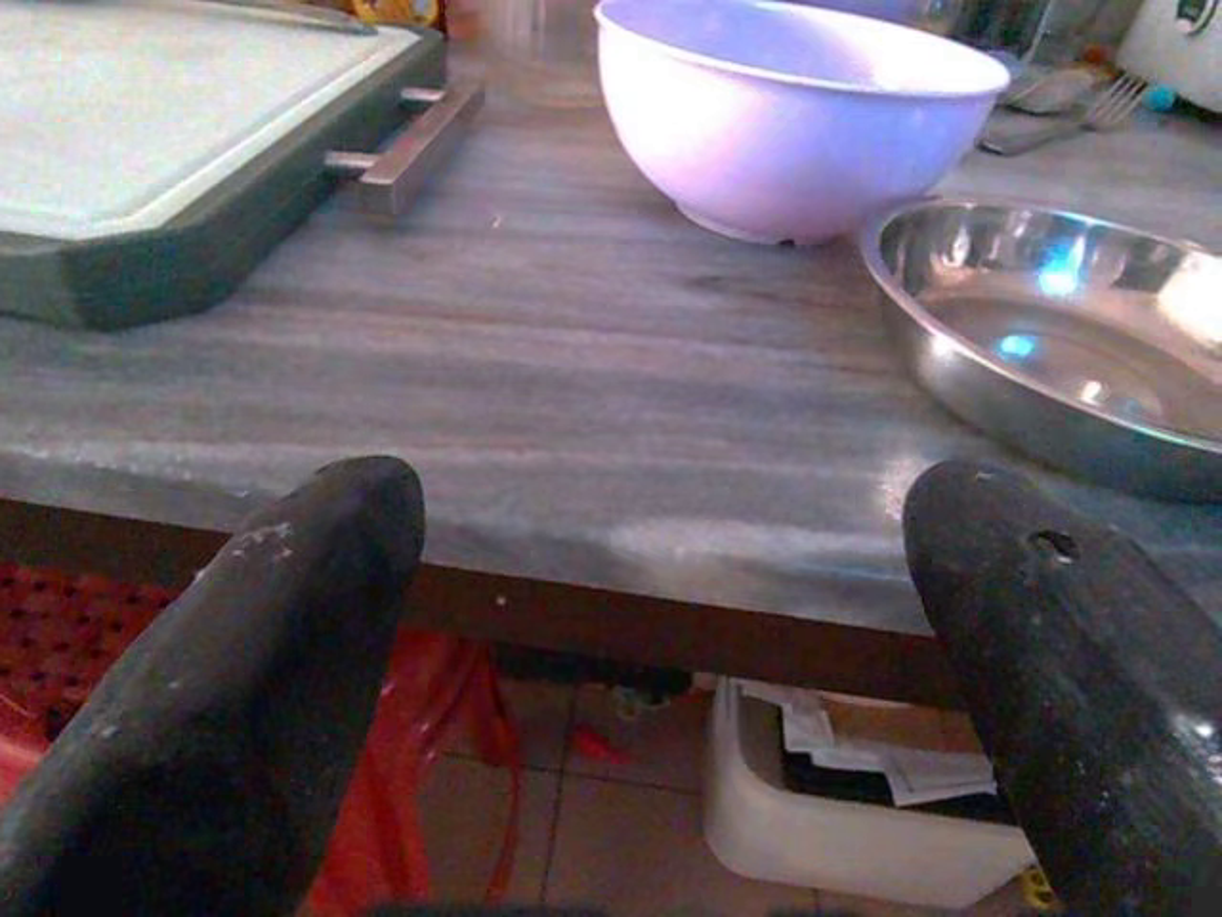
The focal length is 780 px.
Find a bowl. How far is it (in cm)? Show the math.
Location: (783, 119)
Edges: (610, 114), (978, 131)
Size in the image = sqrt((978 - 610)**2 + (131 - 114)**2) = 368 px
Physical size ~ 11.5 cm
Distance = focal length * physical size / size in the image = 780 * 11.5 / 368 = 24.4 cm
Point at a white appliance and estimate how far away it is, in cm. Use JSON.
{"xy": [1173, 42], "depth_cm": 53.4}
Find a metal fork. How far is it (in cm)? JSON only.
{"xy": [1117, 100], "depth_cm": 51.6}
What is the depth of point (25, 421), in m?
0.17
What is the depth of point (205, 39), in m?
0.34
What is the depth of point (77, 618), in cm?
40.3
